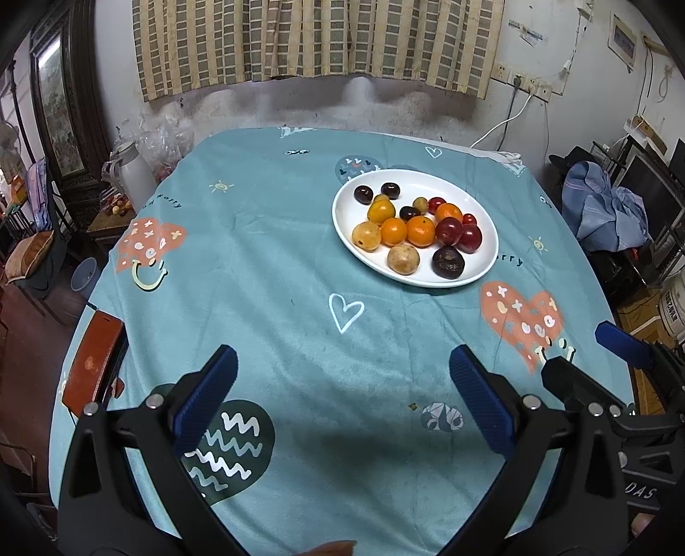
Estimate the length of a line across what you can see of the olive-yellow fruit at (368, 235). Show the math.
True size: about 3.7 cm
Edge pixels: (353, 229), (380, 241)
Apparent size = sqrt((380 - 353)^2 + (241 - 229)^2) = 30 px
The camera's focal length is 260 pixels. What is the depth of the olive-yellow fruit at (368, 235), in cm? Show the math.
Depth = focal length * true size / apparent size = 260 * 3.7 / 30 = 32.1 cm
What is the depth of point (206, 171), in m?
0.469
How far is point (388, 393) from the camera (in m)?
0.245
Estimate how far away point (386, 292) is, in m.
0.320
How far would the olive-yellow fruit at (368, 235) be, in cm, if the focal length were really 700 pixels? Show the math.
Depth = focal length * true size / apparent size = 700 * 3.7 / 30 = 86.3 cm
